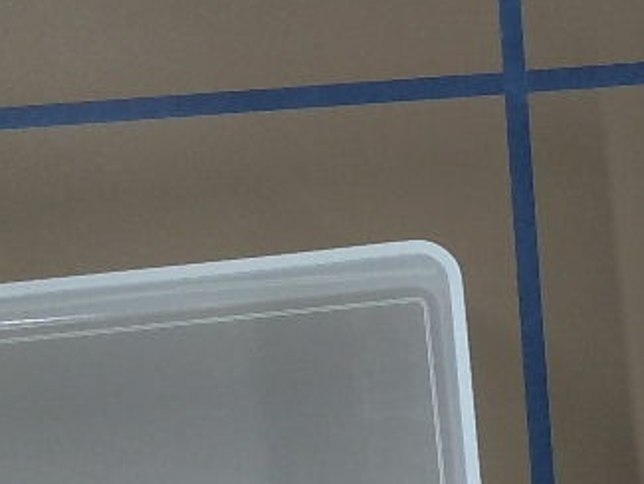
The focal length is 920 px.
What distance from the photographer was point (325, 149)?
41.5cm

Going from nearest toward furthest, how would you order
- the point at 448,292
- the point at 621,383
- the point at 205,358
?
the point at 448,292 < the point at 621,383 < the point at 205,358

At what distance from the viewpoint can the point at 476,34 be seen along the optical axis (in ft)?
1.34

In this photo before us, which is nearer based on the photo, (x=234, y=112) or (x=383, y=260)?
(x=383, y=260)

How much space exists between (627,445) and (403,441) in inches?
3.85

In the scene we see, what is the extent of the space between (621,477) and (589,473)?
14 millimetres

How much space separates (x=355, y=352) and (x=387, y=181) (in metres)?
0.08

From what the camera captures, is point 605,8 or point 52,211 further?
point 52,211

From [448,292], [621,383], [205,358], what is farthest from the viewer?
[205,358]

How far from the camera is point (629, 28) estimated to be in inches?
15.72

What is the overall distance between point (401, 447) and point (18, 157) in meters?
0.21

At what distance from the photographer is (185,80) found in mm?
427

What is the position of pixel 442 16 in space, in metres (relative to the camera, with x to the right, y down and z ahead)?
(0.054, -0.101, 0.412)

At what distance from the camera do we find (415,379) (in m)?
0.40

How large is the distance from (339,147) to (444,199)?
0.05 m

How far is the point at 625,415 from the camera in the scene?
1.268 ft

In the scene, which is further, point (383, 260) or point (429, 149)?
point (429, 149)

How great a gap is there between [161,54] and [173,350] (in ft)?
0.44

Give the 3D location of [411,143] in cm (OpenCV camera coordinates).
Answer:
(4.0, -4.4, 41.0)

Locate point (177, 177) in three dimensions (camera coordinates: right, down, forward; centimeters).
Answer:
(-6.4, -2.9, 42.4)

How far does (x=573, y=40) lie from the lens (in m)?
0.40

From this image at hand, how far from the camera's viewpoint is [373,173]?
0.41 m

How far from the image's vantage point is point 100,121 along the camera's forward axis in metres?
0.43
